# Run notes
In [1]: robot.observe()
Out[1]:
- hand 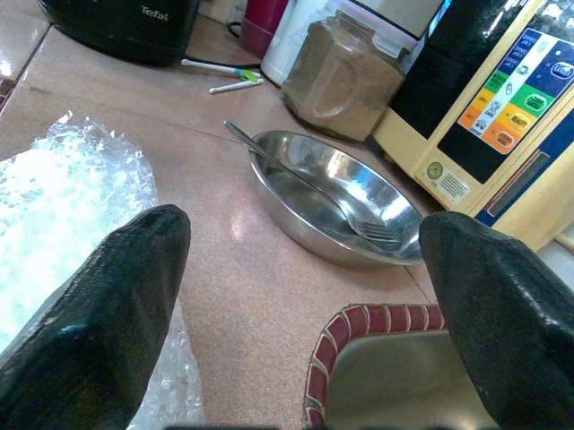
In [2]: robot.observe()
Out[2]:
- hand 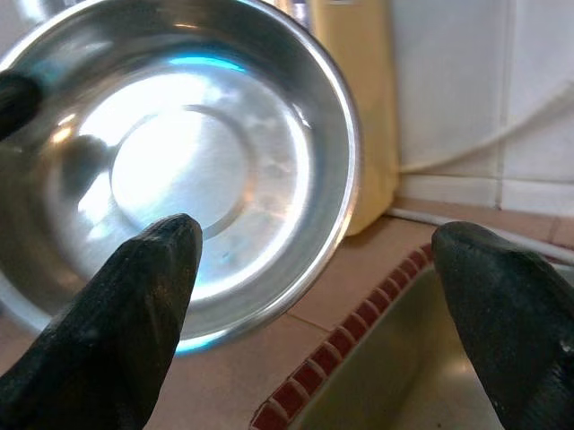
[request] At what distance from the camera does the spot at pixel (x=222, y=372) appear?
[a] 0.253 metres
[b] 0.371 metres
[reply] a
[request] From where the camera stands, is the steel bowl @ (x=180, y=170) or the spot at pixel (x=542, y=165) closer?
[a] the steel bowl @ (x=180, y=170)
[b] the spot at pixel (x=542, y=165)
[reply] a
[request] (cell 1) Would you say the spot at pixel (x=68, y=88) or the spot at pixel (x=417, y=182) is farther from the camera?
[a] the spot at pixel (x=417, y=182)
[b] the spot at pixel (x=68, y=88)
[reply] a
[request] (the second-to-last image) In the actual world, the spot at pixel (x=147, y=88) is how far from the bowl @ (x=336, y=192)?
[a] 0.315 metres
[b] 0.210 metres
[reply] b
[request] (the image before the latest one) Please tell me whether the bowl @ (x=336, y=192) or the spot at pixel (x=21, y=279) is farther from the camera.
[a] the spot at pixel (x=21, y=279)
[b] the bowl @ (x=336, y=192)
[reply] b
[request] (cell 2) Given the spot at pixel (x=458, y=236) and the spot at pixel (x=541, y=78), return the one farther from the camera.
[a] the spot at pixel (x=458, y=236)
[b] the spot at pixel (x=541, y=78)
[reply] b
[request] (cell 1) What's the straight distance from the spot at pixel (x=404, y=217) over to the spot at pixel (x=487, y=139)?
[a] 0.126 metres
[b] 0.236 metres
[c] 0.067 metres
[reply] a
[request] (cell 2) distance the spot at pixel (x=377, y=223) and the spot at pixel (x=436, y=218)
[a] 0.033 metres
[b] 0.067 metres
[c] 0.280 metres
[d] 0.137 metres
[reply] b
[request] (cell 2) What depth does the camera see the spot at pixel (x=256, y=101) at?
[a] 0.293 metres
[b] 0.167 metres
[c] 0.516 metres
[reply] b
